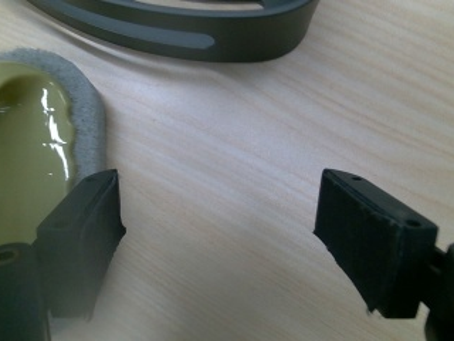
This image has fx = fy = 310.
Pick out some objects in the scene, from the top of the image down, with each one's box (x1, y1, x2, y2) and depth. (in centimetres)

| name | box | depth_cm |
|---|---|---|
| black plastic object | [28, 0, 318, 63] | 13.4 |
| black plastic object | [315, 169, 437, 318] | 8.7 |

